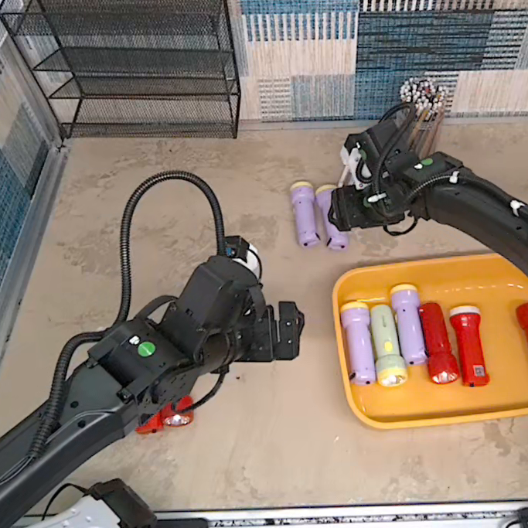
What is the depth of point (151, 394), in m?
0.526
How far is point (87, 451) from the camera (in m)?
0.495
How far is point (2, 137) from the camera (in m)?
1.075
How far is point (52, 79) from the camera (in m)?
1.158
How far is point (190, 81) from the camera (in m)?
1.175
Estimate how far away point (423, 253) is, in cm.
102.6
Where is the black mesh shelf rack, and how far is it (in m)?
(116, 45), 1.110 m
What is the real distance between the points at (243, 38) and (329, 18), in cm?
16.8
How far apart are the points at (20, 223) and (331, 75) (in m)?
0.671
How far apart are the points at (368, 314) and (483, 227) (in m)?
0.332
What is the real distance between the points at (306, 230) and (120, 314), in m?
0.466
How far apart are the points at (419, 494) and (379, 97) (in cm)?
73.5
